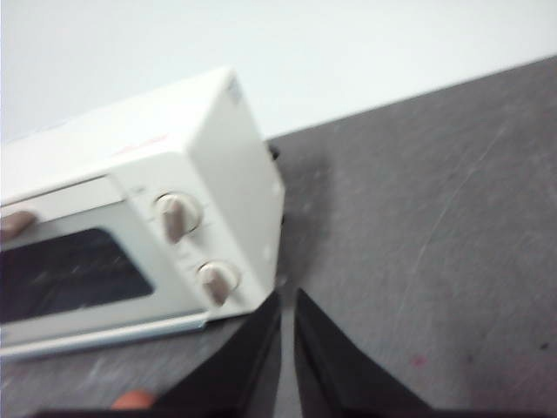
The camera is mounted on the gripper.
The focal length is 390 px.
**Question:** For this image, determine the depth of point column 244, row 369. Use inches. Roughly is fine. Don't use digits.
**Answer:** three inches

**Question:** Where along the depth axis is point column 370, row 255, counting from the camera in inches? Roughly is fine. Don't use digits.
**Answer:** sixteen inches

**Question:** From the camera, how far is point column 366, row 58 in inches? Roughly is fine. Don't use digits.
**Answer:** twenty-six inches

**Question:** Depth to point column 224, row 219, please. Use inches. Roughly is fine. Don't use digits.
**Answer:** twelve inches

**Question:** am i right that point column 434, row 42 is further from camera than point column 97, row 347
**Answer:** yes

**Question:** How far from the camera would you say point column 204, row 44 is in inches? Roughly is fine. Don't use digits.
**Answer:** twenty-seven inches

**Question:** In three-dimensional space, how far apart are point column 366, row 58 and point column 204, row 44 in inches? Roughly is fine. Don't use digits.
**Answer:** eleven inches

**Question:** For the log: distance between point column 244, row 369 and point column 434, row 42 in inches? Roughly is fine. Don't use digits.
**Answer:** twenty-seven inches

